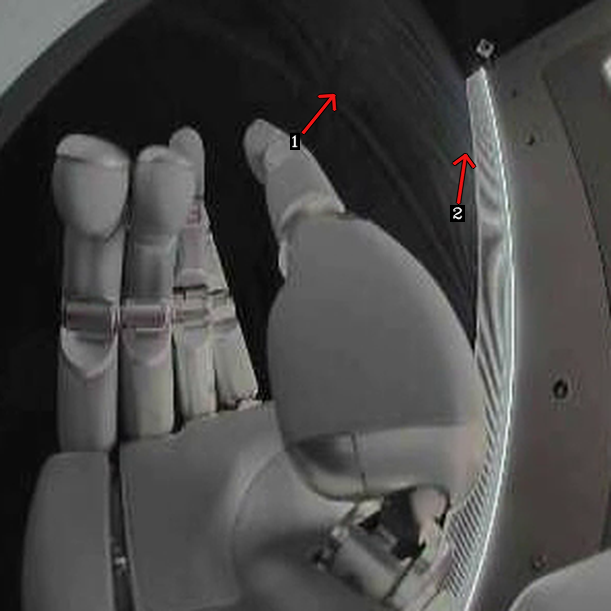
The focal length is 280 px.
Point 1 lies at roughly 87.2cm from the camera.
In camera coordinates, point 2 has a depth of 177.9cm.
